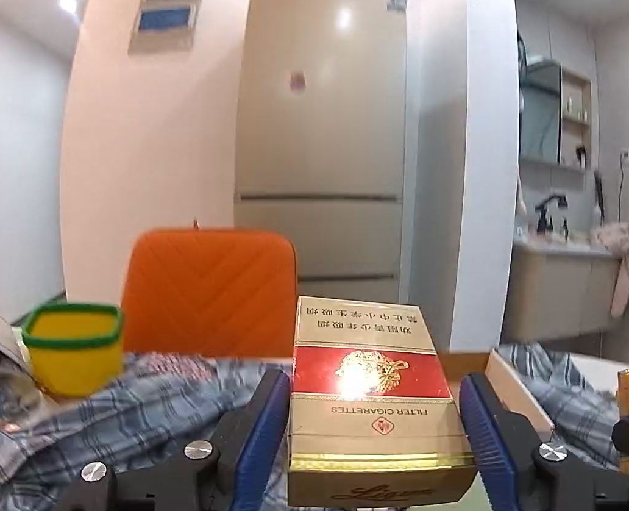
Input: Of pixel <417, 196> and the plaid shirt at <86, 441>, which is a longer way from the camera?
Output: Pixel <417, 196>.
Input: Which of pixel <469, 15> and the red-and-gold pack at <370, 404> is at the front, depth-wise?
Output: The red-and-gold pack at <370, 404>.
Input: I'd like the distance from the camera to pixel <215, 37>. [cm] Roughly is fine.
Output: 144 centimetres.
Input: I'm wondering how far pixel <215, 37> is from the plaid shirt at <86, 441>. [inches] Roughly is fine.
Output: 65 inches.
